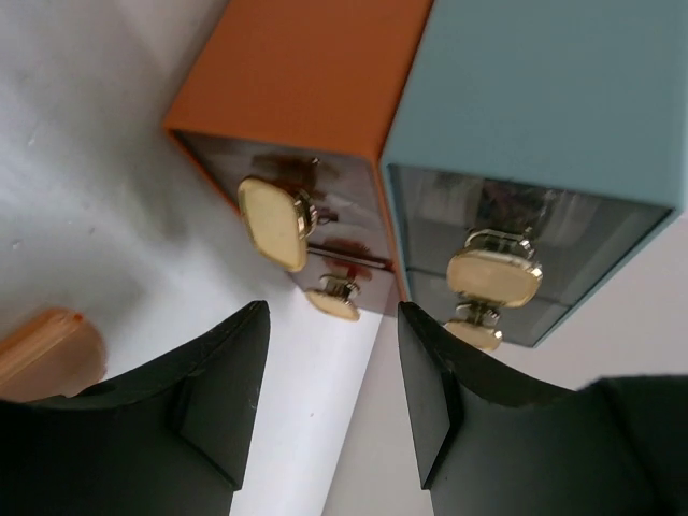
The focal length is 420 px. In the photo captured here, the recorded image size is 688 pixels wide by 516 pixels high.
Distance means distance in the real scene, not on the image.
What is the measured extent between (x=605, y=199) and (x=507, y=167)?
0.02m

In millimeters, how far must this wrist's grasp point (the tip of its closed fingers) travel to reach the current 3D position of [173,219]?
66

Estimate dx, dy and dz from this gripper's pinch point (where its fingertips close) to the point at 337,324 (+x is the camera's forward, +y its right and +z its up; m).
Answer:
(0.237, -0.003, -0.039)

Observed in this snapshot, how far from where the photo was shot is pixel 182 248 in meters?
0.16

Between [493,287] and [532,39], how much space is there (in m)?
0.07

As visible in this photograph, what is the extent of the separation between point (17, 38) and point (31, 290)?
0.06m

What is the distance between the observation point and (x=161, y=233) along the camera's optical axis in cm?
14.9

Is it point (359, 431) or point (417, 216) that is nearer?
point (417, 216)

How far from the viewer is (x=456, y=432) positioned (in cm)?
7.1

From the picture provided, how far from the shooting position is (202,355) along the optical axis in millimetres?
94

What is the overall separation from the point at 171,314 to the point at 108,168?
0.207 feet

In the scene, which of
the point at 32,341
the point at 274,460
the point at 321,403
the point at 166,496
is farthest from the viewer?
the point at 321,403

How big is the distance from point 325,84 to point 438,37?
0.04 meters

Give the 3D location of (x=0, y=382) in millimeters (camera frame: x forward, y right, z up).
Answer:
(94, -78, -27)

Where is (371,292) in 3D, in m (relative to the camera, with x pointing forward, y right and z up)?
(0.226, 0.013, -0.015)

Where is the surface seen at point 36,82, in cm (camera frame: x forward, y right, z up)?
(9.8, -7.3, 4.3)

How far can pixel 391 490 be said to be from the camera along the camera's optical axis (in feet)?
1.65

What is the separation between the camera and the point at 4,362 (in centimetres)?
9.6

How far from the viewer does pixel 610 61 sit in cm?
10.7

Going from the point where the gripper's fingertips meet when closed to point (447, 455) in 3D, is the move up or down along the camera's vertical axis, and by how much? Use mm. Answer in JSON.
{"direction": "down", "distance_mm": 19}

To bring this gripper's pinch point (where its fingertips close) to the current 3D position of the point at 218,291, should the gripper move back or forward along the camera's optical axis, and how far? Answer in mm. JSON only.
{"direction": "forward", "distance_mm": 42}

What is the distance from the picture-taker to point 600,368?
53.1 cm

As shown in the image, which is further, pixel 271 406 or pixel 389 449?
pixel 389 449

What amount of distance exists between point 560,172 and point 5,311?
0.14m

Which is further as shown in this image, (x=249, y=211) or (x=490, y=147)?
(x=249, y=211)

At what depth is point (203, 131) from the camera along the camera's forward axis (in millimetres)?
126

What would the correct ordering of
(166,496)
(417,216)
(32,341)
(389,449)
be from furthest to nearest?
(389,449) > (417,216) > (32,341) > (166,496)
